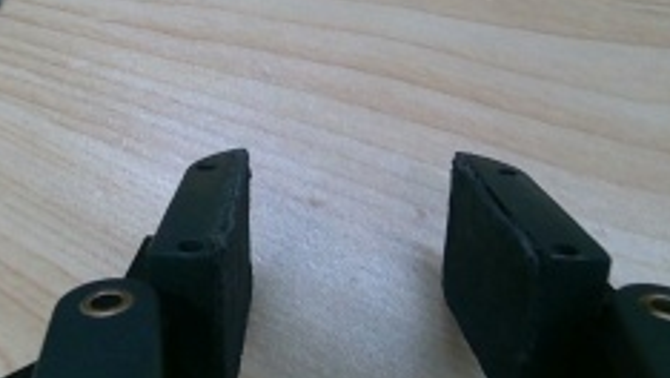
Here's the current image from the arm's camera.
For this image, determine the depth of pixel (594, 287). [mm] 69 millimeters
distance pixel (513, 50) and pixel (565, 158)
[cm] 3.0 centimeters
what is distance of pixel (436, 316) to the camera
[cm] 11.0 centimeters
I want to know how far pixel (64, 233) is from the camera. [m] 0.116 meters
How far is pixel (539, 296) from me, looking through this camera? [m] 0.069 meters
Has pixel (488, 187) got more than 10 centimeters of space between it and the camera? no
